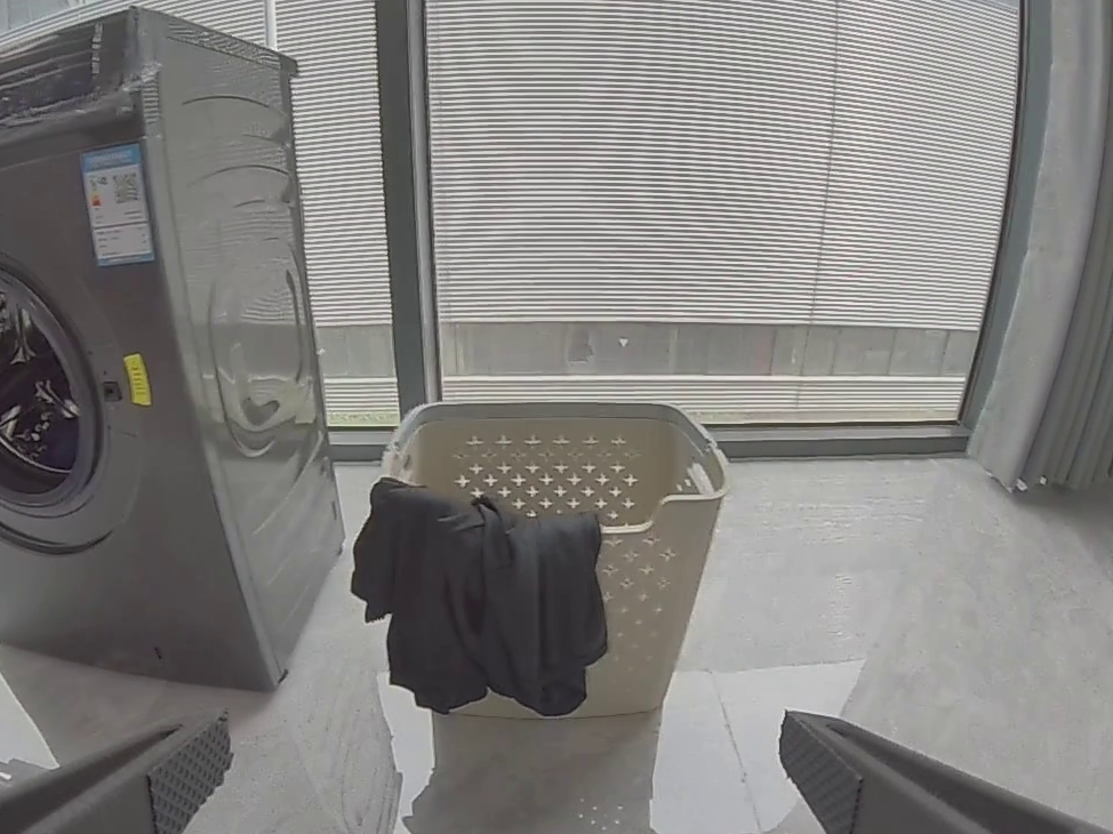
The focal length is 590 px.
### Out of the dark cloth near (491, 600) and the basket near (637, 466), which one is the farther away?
The basket is more distant.

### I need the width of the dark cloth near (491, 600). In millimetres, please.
It's about 269 mm across.

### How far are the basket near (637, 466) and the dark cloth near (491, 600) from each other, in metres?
About 0.356 m apart.

